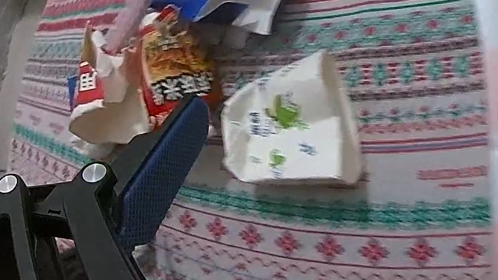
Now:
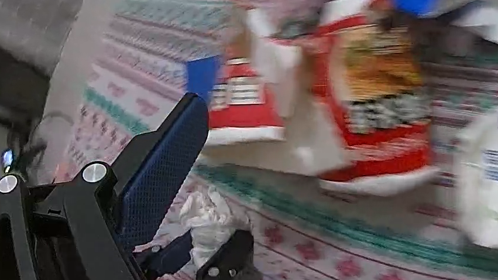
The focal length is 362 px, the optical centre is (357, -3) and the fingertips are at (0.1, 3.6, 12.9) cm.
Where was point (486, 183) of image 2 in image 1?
[250, 137]
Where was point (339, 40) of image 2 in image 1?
[143, 43]
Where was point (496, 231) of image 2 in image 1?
[253, 170]
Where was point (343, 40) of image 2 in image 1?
[144, 43]
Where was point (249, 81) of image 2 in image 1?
[88, 75]
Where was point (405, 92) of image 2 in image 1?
[184, 74]
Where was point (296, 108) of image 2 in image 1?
[126, 95]
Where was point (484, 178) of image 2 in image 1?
[249, 134]
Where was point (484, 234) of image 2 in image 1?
[244, 173]
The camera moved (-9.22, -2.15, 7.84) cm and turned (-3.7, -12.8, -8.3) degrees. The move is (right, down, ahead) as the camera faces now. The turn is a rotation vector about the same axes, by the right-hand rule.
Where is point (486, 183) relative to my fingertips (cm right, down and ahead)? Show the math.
Same point in image 1: (250, 137)
Lens distortion: too large to triangulate
Depth ≈ 14.6 cm
Right of the camera ≈ 6.1 cm
Down from the camera ≈ 8.7 cm
Offset = (right, down, depth) - fingertips = (6.1, 8.7, 14.6) - (0.1, 3.6, 12.9) = (6.0, 5.1, 1.7) cm
Between the fingers? no
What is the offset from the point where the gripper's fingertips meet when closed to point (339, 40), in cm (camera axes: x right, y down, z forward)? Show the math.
Same point in image 1: (143, 43)
Lens distortion: too large to triangulate
Depth ≈ 17.2 cm
Right of the camera = (x - centre x) × depth / focal length = (339 - 357) × 17.2 / 362 = -0.9 cm
Down from the camera = (y - centre y) × depth / focal length = (40 - (-3)) × 17.2 / 362 = 2.0 cm
Offset = (right, down, depth) - fingertips = (-0.9, 2.0, 17.2) - (0.1, 3.6, 12.9) = (-1.0, -1.6, 4.3) cm
Between the fingers? no
